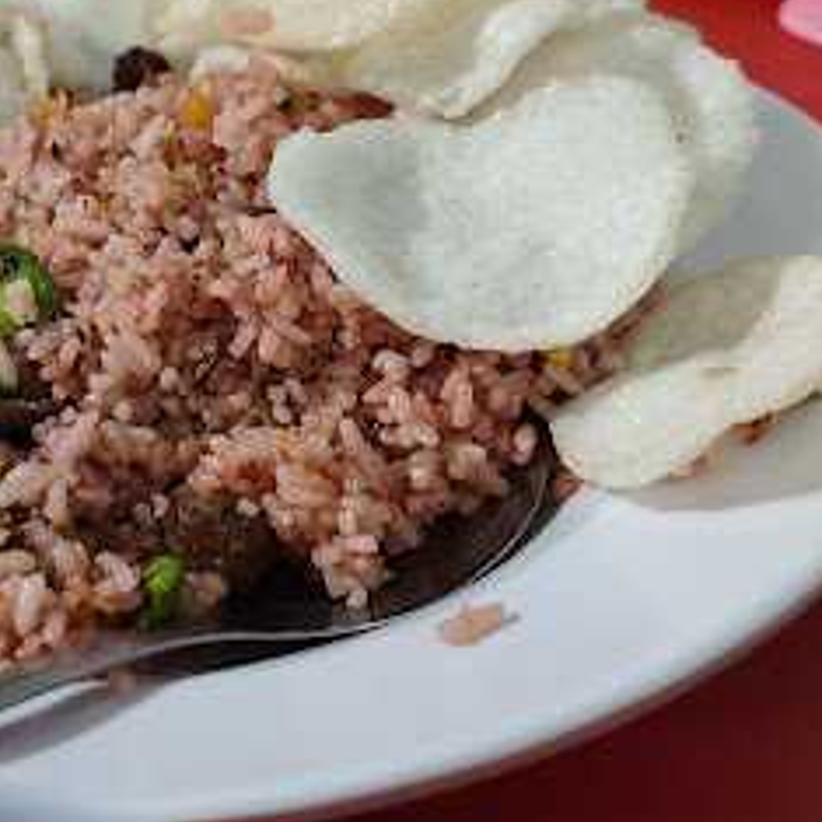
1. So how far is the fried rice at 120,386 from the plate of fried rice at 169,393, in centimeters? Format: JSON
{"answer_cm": 0.9}
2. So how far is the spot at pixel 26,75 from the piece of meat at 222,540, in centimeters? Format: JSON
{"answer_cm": 14.0}
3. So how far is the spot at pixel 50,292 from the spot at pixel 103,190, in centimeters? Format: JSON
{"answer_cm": 2.6}
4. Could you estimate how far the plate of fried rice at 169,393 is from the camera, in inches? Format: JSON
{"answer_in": 15.1}
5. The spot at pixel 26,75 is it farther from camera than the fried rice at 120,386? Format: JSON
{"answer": true}
